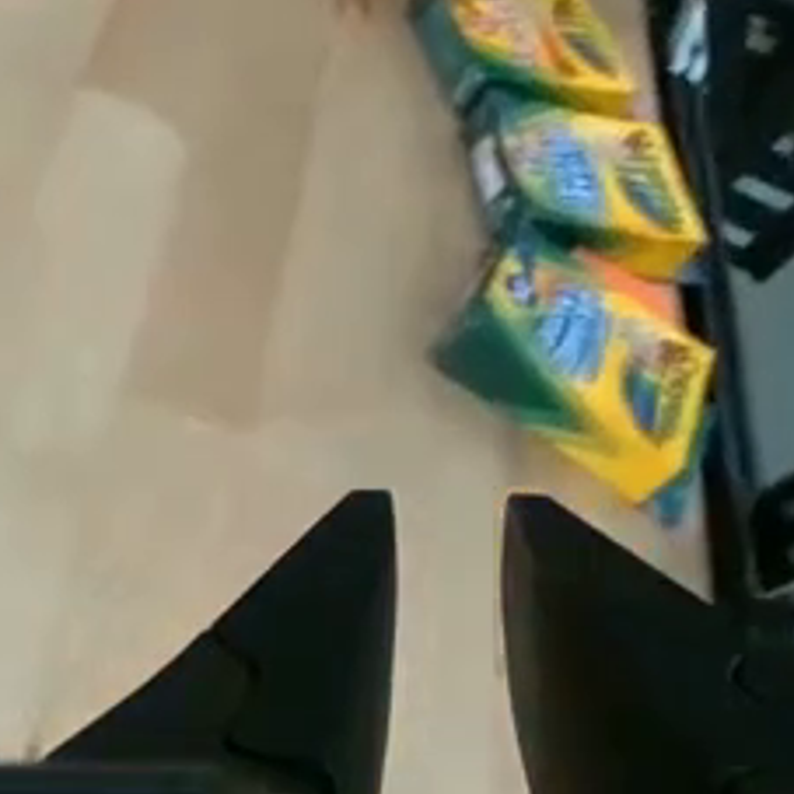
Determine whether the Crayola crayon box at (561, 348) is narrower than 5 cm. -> No.
